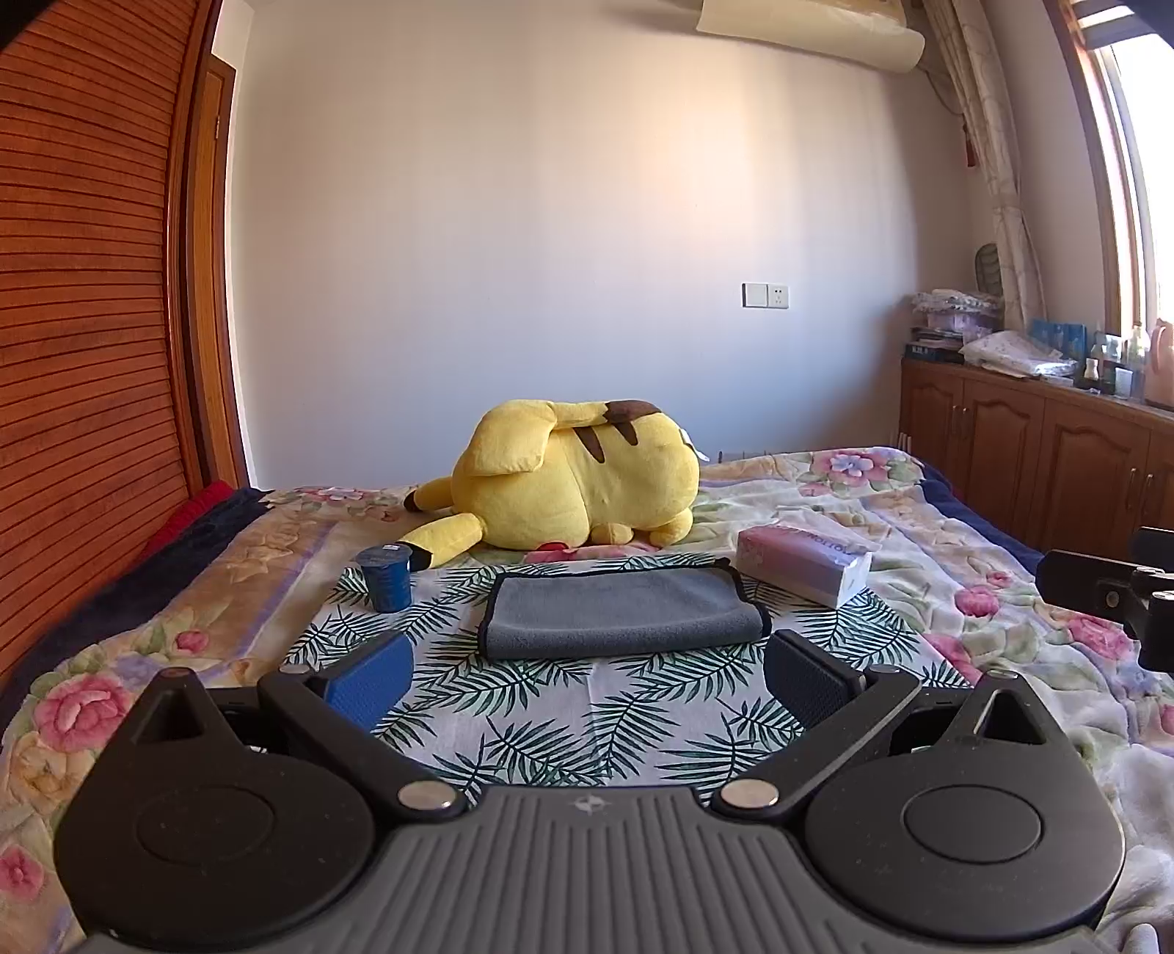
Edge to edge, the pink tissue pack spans 78 mm.
